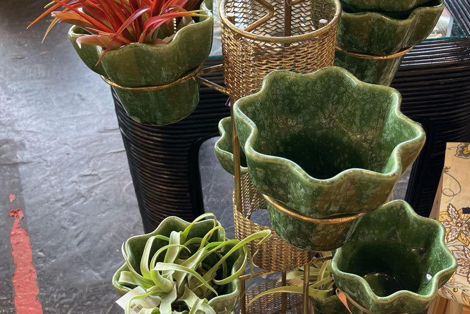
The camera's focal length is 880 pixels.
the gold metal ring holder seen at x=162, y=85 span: 5.2 inches
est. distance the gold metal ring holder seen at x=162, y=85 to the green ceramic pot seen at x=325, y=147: 8.0 inches
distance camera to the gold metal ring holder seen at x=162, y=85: 40.3 inches
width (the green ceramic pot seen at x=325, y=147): 7.5 inches
